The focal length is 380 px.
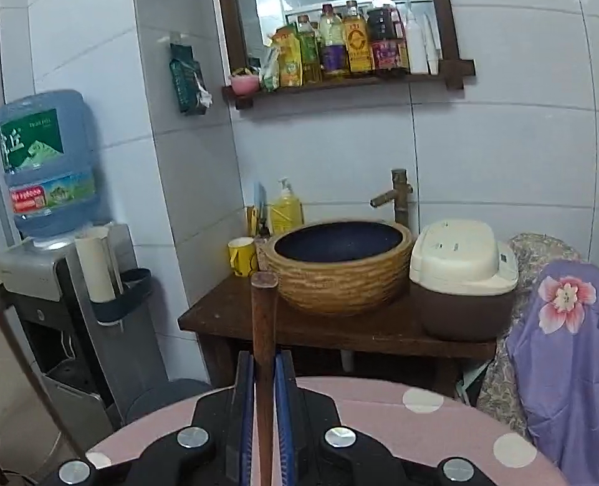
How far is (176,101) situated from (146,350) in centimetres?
74.6

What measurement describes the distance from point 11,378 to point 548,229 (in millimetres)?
1728

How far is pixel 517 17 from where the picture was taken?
0.832 meters

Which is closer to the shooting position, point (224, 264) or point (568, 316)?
point (568, 316)

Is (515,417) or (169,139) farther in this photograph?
(169,139)

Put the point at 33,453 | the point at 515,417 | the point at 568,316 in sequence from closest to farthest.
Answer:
the point at 568,316
the point at 515,417
the point at 33,453

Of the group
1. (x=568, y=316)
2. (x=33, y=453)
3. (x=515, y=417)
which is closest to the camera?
(x=568, y=316)

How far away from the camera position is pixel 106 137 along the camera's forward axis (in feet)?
3.062

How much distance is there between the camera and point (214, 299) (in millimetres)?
1066

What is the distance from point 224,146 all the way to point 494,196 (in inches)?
33.77

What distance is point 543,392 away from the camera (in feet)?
2.006

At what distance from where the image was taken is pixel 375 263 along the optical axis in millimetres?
819

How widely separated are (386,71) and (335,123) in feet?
0.840

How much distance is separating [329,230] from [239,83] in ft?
1.712

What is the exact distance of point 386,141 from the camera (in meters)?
1.098

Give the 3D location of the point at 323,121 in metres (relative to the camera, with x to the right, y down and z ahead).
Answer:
(0.079, -0.375, 1.140)

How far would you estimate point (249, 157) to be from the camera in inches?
49.61

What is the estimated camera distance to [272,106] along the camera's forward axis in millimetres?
1174

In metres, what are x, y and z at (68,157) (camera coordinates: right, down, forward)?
(-0.573, -0.226, 0.823)

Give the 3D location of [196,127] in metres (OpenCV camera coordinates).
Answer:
(-0.294, -0.341, 1.056)

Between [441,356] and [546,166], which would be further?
[546,166]

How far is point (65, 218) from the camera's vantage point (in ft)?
2.791

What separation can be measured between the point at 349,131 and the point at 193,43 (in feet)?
1.793
